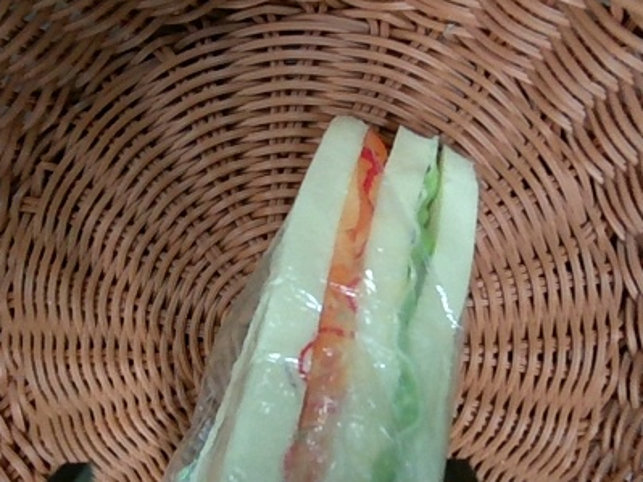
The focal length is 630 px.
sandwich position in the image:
[363, 366]
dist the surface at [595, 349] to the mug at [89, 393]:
can't see any mug
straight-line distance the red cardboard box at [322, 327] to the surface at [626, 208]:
no red cardboard box in view
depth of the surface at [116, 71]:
0.207 m
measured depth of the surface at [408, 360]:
0.157 m
